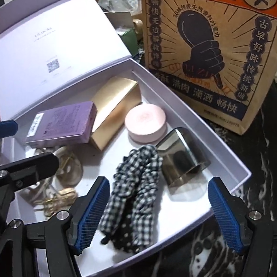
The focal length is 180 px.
<question>does the camera sit more than 200 millimeters from the open lilac box at pixel (237,174)
Write 1 for yes and 0 for no.</question>
<answer>0</answer>
<question>does the camera sit more than 58 millimeters from the tall brown paper bag at pixel (220,36)
Write 1 for yes and 0 for no.</question>
<answer>1</answer>
<question>does the camera sit more than 75 millimeters from the purple carton at pixel (62,122)
Write 1 for yes and 0 for no.</question>
<answer>1</answer>
